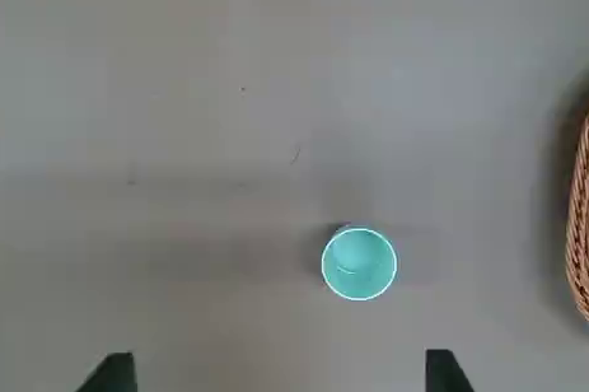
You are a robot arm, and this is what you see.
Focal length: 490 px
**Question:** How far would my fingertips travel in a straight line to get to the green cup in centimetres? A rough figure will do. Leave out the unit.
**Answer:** 42

